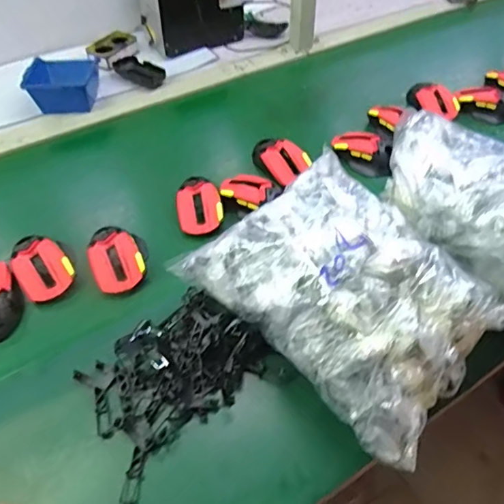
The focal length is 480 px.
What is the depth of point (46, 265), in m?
0.616
